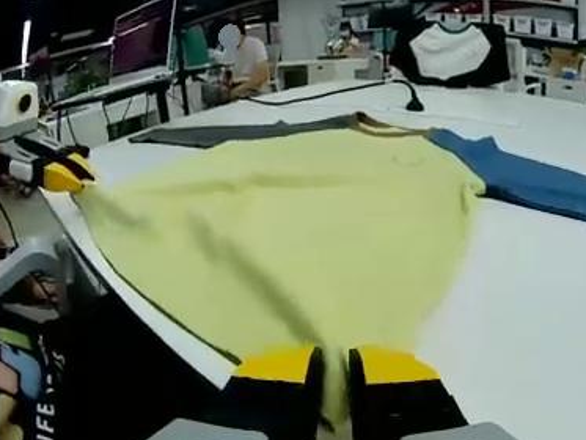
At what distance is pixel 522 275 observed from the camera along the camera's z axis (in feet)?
0.53

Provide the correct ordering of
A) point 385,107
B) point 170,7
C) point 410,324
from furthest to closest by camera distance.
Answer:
point 170,7 > point 385,107 > point 410,324

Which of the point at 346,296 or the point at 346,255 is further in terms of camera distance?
the point at 346,255

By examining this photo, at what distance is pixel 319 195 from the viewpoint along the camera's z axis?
27.9 centimetres

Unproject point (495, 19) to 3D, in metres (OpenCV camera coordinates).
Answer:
(2.862, -2.901, 3.483)

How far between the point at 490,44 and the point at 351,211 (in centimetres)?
112.7

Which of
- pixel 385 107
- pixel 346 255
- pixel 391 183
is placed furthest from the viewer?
pixel 385 107

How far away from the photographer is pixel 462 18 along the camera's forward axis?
3915 millimetres

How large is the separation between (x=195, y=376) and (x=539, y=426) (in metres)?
0.15

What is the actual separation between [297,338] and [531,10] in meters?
5.32

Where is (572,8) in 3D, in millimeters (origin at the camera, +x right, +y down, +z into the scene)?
(3736, -2875, 2582)

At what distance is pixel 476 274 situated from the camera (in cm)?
17.3

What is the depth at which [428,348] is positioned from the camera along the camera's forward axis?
0.14 metres

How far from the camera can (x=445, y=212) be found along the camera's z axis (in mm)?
233

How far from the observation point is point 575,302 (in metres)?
0.13

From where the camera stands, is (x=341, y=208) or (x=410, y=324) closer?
(x=410, y=324)

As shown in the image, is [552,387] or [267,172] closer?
[552,387]

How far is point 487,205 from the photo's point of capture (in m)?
0.24

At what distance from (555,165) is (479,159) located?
10.5 cm

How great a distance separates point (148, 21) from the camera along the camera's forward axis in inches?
32.04

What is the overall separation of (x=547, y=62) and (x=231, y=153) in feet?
10.31

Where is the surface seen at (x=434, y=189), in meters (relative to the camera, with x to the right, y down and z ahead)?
(0.121, -0.026, 0.267)

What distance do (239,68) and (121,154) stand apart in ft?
7.04
